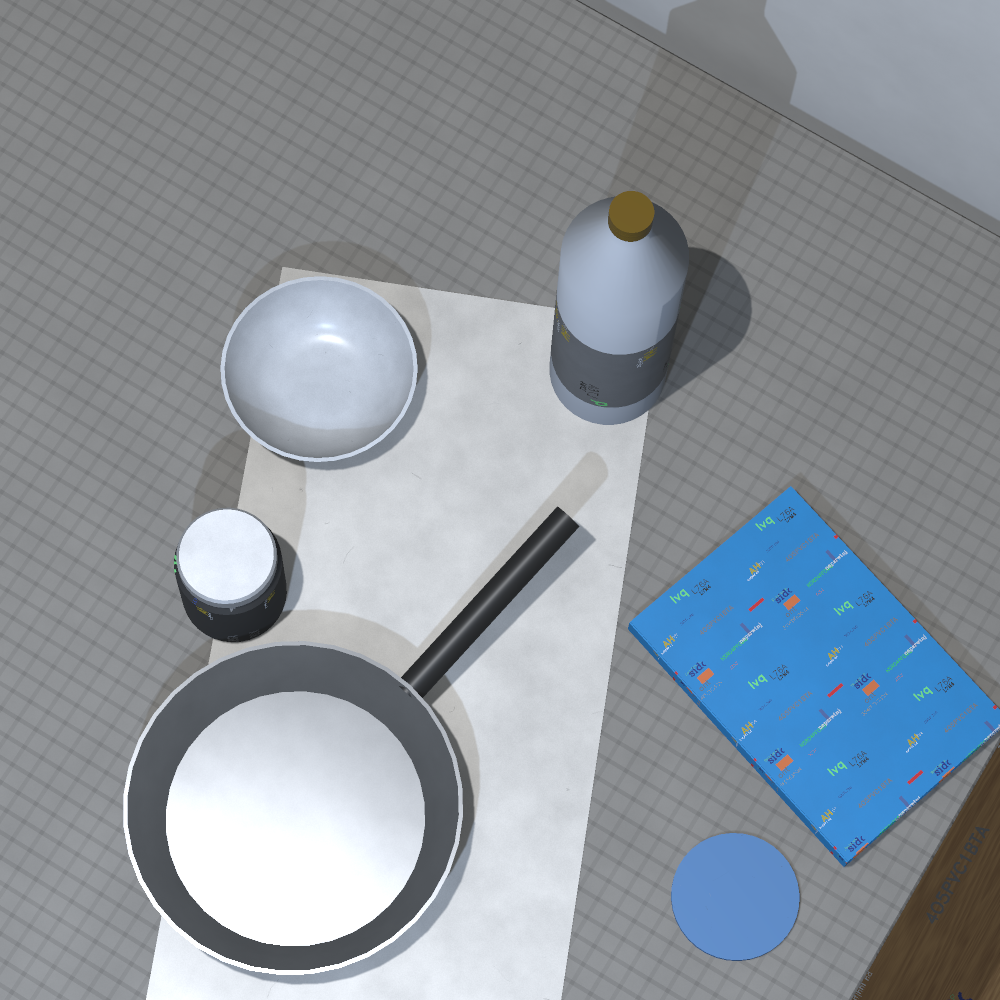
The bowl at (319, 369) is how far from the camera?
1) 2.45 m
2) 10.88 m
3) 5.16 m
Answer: 1
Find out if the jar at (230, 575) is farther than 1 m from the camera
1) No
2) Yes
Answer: 2
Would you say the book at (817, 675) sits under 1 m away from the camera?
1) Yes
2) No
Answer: 2
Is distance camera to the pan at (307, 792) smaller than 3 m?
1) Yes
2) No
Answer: 1
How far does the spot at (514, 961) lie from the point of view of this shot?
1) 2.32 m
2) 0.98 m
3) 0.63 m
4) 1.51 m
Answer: 1
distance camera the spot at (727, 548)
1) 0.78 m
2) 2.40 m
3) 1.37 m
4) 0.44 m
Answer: 2
